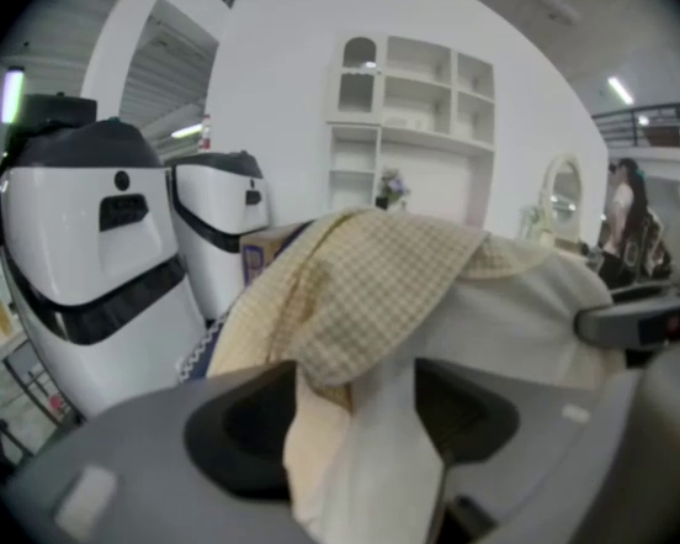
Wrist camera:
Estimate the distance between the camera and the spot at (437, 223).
The spot at (437, 223) sits 11.2 centimetres from the camera.
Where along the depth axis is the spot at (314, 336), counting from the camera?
Looking through the camera, the spot at (314, 336) is about 10.3 centimetres away.
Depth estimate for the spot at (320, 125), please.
From the lens, the spot at (320, 125) is about 102.4 centimetres away.
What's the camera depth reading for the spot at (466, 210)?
The spot at (466, 210) has a depth from the camera of 108.4 centimetres.
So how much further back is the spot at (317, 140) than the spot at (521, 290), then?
The depth of the spot at (317, 140) exceeds that of the spot at (521, 290) by 97.0 centimetres.
